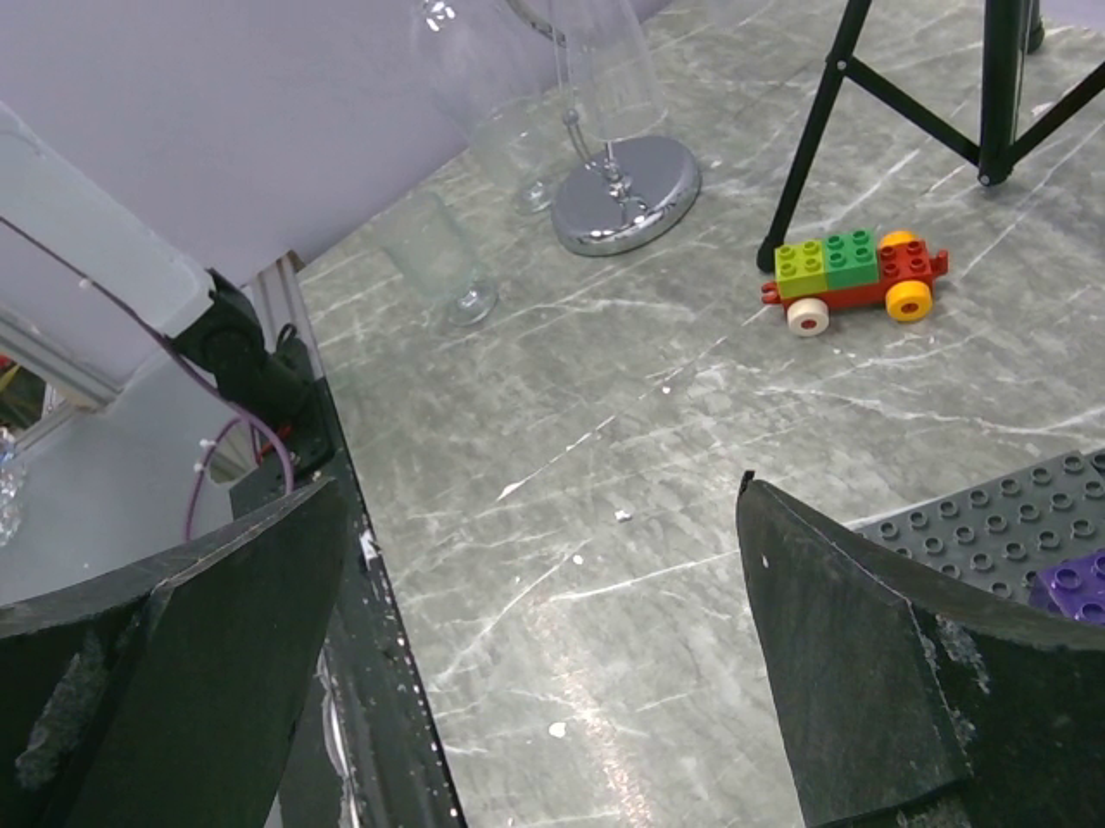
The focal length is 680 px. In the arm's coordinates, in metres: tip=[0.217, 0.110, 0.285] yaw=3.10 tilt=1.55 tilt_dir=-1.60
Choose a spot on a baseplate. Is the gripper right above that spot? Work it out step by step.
Baseplate: at (1033, 518)
Where the gripper would land: (768, 751)
Error right in the picture ≈ 0.152 m
Error up in the picture ≈ 0.090 m
Picture right, in the arm's axes = (cos(yaw), sin(yaw)) = (cos(3.10), sin(3.10)) = (-0.999, 0.042)
Picture up, in the arm's axes = (-sin(yaw), cos(yaw)) = (-0.042, -0.999)
Move = error right × picture right + error up × picture up = 0.152 × (-0.999, 0.042) + 0.090 × (-0.042, -0.999) = (-0.156, -0.084) m
New position = tip + move = (0.217, 0.110) + (-0.156, -0.084) = (0.061, 0.026) m
Distance to move = √((-0.156)² + (-0.084)²) = 0.177 m
Lined up (within 0.02 m)? 0.177 ≥ 0.02, so no
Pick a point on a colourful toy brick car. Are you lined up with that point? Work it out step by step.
Colourful toy brick car: at (838, 271)
Where the gripper would land: (768, 751)
Error right in the picture ≈ 0.103 m
Error up in the picture ≈ 0.272 m
Picture right, in the arm's axes = (cos(yaw), sin(yaw)) = (cos(3.10), sin(3.10)) = (-0.999, 0.042)
Picture up, in the arm's axes = (-sin(yaw), cos(yaw)) = (-0.042, -0.999)
Move = error right × picture right + error up × picture up = 0.103 × (-0.999, 0.042) + 0.272 × (-0.042, -0.999) = (-0.114, -0.267) m
New position = tip + move = (0.217, 0.110) + (-0.114, -0.267) = (0.103, -0.157) m
Distance to move = √((-0.114)² + (-0.267)²) = 0.290 m
Lined up (within 0.02 m)? 0.290 ≥ 0.02, so no
